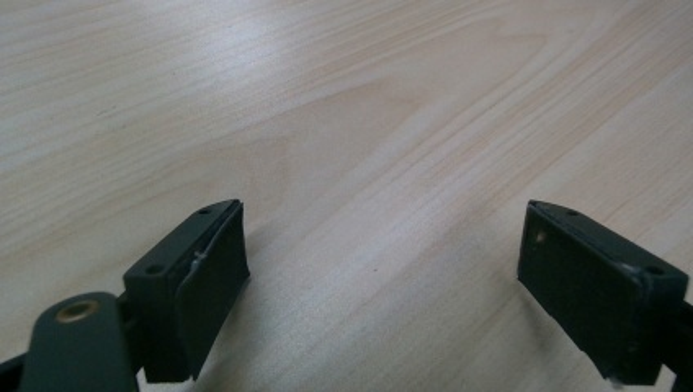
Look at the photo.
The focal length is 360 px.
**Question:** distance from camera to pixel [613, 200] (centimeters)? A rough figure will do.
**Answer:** About 12 cm.

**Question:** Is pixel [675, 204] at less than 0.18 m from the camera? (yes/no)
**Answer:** Yes.

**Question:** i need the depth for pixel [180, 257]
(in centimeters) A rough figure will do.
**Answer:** About 6 cm.

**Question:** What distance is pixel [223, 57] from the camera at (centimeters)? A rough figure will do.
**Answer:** About 15 cm.

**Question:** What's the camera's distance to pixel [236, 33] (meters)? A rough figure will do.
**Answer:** About 0.15 m.

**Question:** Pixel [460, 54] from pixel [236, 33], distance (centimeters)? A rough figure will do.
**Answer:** About 10 cm.

